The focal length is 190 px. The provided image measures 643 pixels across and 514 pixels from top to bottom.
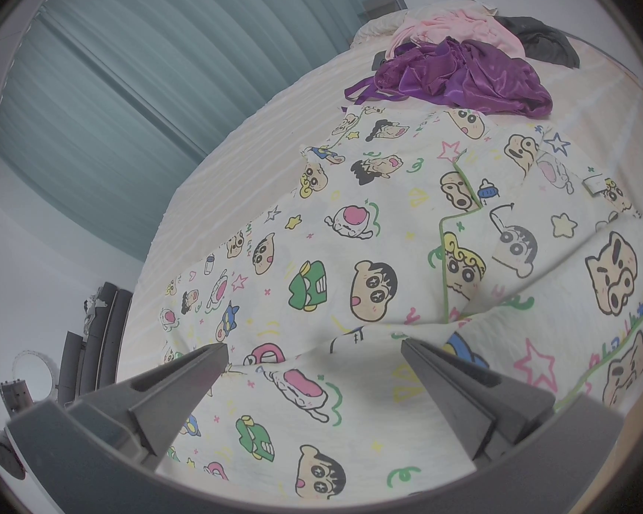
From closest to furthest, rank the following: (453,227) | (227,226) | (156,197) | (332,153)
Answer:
(453,227) → (332,153) → (227,226) → (156,197)

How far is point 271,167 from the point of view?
34.2 cm

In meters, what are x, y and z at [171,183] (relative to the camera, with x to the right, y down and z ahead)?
(-1.254, -0.610, 1.261)

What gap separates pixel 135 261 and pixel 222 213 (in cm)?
236.6

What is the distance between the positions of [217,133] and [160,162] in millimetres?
535

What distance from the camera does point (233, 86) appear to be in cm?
91.5

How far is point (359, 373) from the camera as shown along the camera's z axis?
109 millimetres

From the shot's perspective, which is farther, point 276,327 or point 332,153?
point 332,153

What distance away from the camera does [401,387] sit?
0.305 ft

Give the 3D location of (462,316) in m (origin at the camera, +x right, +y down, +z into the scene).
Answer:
(0.089, 0.038, 0.104)

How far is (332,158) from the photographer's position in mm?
228

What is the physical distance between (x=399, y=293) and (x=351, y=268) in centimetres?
4.5

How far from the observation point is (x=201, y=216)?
1.448 ft

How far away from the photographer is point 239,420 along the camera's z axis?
128 mm

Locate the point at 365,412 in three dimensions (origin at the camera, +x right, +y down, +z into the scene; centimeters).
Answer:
(2.8, 9.4, 9.6)

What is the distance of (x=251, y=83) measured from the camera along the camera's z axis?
935 mm

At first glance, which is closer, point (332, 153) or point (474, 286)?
point (474, 286)

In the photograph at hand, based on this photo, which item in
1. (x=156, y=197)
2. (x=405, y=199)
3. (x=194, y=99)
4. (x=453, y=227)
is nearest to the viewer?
(x=453, y=227)

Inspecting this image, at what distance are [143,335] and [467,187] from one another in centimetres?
65.7

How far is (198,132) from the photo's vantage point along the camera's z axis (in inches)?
41.87

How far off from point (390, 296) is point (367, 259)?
0.036 m

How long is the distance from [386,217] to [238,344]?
0.624ft

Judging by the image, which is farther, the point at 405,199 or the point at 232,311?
the point at 232,311
